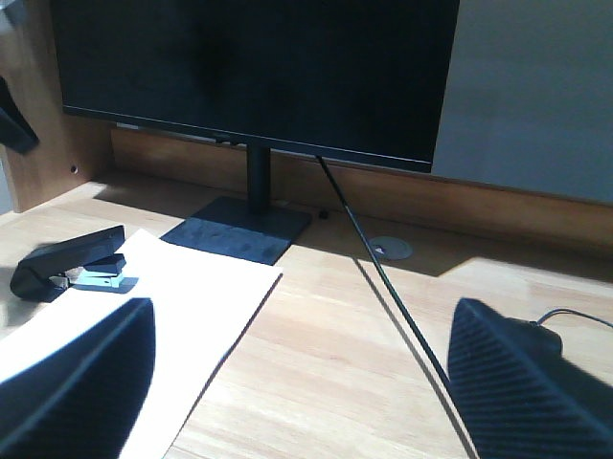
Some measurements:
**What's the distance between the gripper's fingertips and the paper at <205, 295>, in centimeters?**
44.9

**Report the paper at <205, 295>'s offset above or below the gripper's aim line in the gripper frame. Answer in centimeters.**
21.5 down

